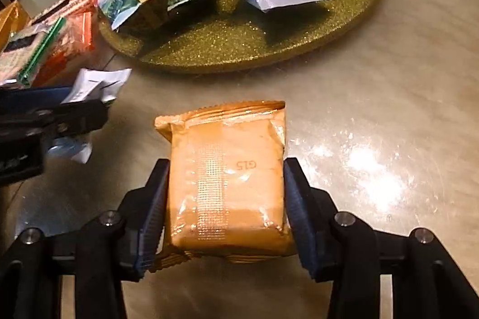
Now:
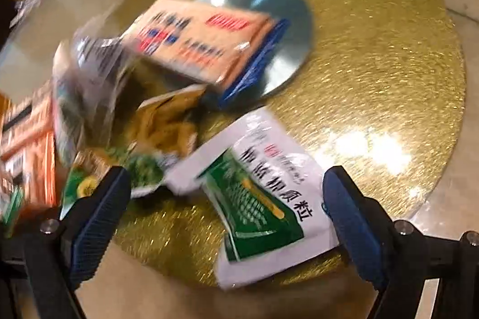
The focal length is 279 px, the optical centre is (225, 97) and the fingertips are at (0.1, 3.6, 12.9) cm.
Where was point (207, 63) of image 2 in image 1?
out of view
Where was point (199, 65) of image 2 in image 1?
out of view
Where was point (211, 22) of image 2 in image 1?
out of view
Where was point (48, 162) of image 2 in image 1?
[85, 26]
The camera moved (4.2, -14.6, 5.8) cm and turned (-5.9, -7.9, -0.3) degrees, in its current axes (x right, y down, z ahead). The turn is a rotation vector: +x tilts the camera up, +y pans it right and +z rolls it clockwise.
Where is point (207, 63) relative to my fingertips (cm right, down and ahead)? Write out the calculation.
In image 1: out of view, so can't triangulate
Estimated depth ≈ 15.8 cm
Right of the camera = (x − centre x) × depth / focal length = (207 − 225) × 15.8 / 279 = -1.0 cm
Down from the camera = (y − centre y) × depth / focal length = (63 − 97) × 15.8 / 279 = -1.9 cm
Offset = (right, down, depth) − fingertips = (-1.0, -1.9, 15.8) − (0.1, 3.6, 12.9) = (-1.1, -5.5, 2.9) cm
If I closed now, would that point be between the fingertips? no
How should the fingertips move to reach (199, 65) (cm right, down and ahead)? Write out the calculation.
In image 1: out of view, so can't triangulate
Estimated depth ≈ 16.0 cm
Right of the camera = (x − centre x) × depth / focal length = (199 − 225) × 16.0 / 279 = -1.5 cm
Down from the camera = (y − centre y) × depth / focal length = (65 − 97) × 16.0 / 279 = -1.8 cm
Offset = (right, down, depth) − fingertips = (-1.5, -1.8, 16.0) − (0.1, 3.6, 12.9) = (-1.6, -5.4, 3.1) cm
If I closed now, would that point be between the fingertips? no
